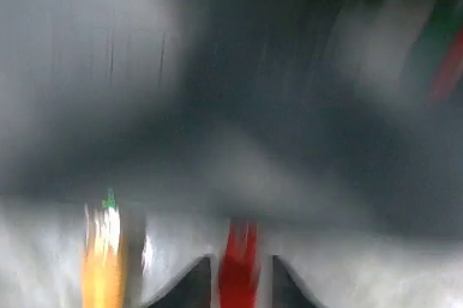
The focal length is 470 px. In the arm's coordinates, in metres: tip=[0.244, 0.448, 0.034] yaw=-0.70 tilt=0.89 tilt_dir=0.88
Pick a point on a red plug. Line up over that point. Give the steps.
Red plug: pixel (240, 269)
Going straight down, the gripper lands at: (240, 267)
Offset right in the image: about 0.000 m
Offset up in the image: about -0.001 m
Image right, in the arm's axes = (cos(yaw), sin(yaw)) = (cos(-0.70), sin(-0.70)) = (0.765, -0.644)
Image up, in the arm's axes = (-sin(yaw), cos(yaw)) = (0.644, 0.765)
Move = offset right * image right + offset up * image up = 0.000 * (0.765, -0.644) + (-0.001) * (0.644, 0.765) = (-0.001, -0.001) m
New position = tip + move = (0.244, 0.448) + (-0.001, -0.001) = (0.243, 0.447) m
Distance to move = sqrt((-0.001)^2 + (-0.001)^2) = 0.001 m
Lined up already (within 0.02 m)? 0.001 < 0.02, so yes
